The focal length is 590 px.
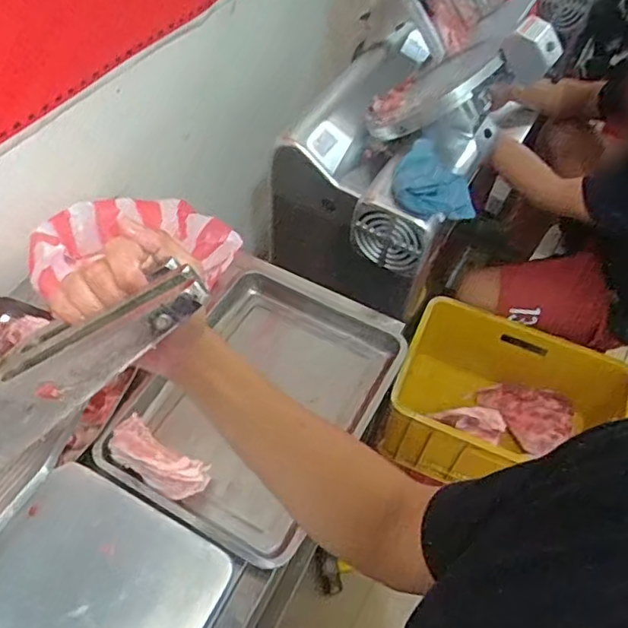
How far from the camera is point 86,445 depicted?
927mm

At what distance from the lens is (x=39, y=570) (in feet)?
2.017

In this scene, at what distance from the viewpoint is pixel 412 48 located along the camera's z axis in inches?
53.84

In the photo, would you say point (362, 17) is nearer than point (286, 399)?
No

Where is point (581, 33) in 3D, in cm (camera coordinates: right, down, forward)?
(73.9, -77.7, 164.1)

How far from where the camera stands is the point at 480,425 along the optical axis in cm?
143.3

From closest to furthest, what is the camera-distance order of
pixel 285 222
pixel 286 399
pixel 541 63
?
pixel 286 399
pixel 541 63
pixel 285 222

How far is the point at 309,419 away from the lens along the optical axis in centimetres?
52.0

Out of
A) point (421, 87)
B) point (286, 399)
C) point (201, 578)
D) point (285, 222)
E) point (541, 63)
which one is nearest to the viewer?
point (286, 399)

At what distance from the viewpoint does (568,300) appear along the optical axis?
1.388 m

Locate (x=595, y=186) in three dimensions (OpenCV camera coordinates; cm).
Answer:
(57.4, -25.9, 120.8)

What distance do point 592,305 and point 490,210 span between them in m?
0.509

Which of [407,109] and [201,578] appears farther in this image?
[407,109]

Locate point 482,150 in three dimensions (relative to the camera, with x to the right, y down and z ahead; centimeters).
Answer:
(32.7, -31.8, 115.0)

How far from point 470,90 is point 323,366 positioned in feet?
1.777

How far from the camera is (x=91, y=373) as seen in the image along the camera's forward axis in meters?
0.366

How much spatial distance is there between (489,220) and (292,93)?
69.4 centimetres

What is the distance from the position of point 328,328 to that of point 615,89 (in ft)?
2.647

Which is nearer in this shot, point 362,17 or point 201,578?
point 201,578

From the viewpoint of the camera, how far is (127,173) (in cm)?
142.2

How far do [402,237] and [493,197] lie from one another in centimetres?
78.6

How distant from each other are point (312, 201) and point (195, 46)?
23.75 inches

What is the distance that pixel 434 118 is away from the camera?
1.060m
